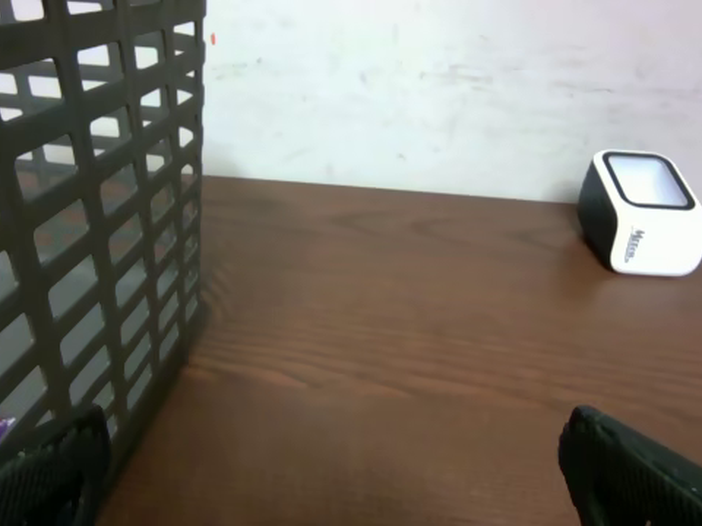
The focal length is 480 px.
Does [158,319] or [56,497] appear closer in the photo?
[56,497]

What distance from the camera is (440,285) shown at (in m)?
0.430

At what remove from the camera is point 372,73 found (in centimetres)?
52.7

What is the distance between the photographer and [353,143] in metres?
0.570

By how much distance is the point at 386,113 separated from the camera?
1.802 ft

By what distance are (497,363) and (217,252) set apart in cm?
27.0

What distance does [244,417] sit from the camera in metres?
0.294

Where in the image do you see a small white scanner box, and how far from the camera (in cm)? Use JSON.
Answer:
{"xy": [645, 215], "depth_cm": 43.8}

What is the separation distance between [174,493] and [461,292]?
0.902 ft

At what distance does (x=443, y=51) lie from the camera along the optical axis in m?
0.514

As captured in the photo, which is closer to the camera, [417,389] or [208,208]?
[417,389]

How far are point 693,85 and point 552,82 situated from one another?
5.97 inches

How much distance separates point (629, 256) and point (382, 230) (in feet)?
0.776

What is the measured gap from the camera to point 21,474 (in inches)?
2.78

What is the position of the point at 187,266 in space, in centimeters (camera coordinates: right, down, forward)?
(-10.4, 0.2, 29.8)

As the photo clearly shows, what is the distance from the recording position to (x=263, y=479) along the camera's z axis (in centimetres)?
25.9

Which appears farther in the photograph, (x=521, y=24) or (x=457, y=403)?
(x=521, y=24)

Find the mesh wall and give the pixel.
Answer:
(190, 146)

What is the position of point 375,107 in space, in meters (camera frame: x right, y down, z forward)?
(0.027, -0.179, 0.546)
